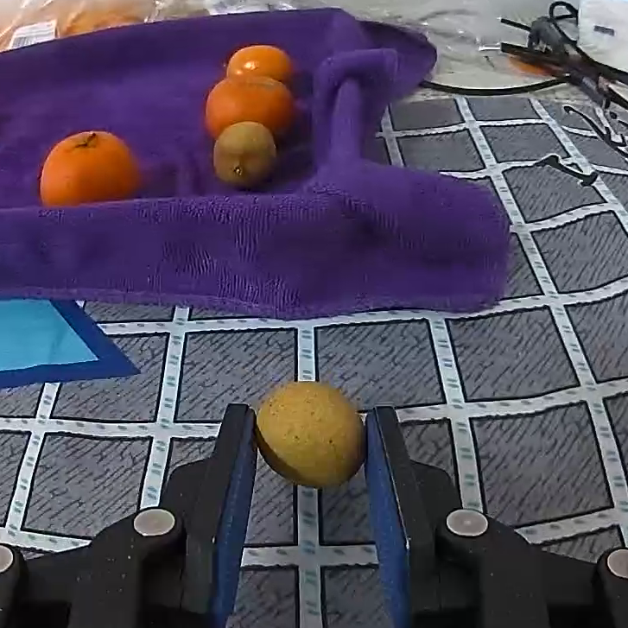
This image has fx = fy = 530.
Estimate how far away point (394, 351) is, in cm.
16.2
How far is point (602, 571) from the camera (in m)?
0.063
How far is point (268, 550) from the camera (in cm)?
12.1
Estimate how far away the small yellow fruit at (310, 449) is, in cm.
11.5
